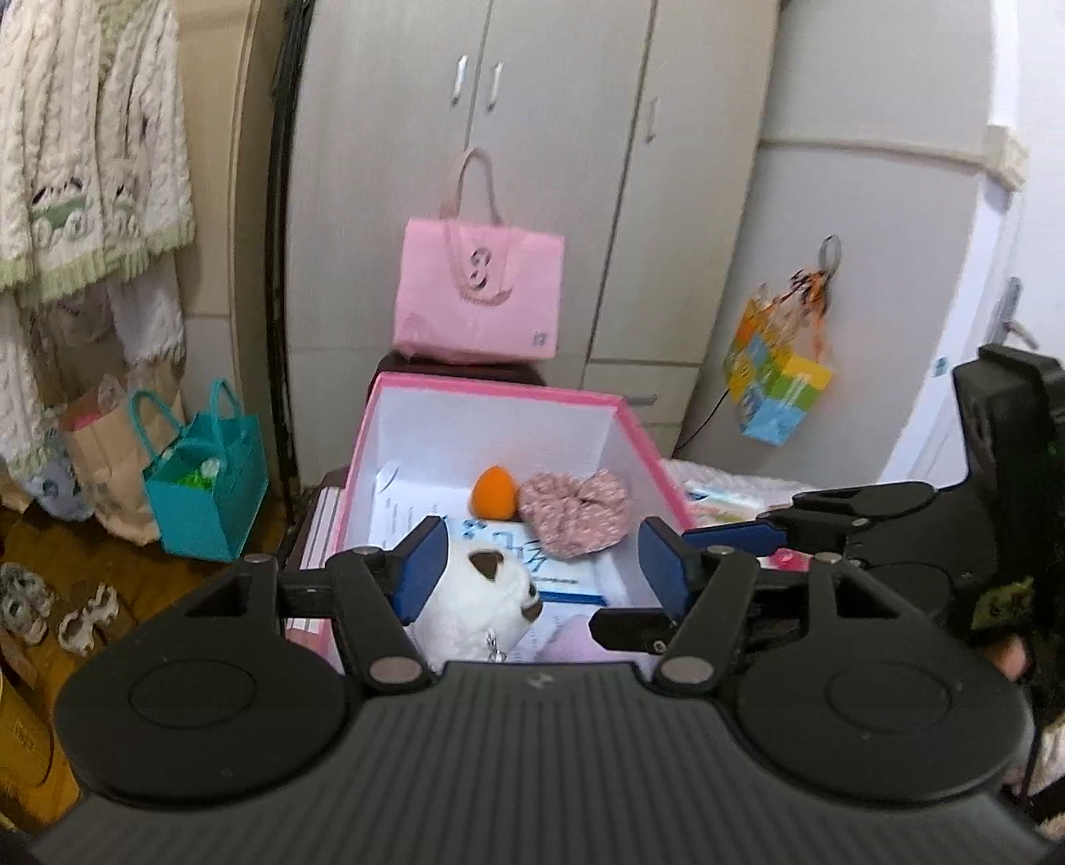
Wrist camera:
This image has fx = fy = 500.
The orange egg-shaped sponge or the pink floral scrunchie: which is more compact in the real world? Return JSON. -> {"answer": "orange egg-shaped sponge"}
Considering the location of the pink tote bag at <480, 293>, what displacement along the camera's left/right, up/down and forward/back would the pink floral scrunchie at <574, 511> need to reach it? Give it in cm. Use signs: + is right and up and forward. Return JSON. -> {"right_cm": -13.8, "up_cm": 30.1, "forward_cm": 57.6}
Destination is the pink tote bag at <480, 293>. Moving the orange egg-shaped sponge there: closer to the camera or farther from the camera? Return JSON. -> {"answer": "farther"}
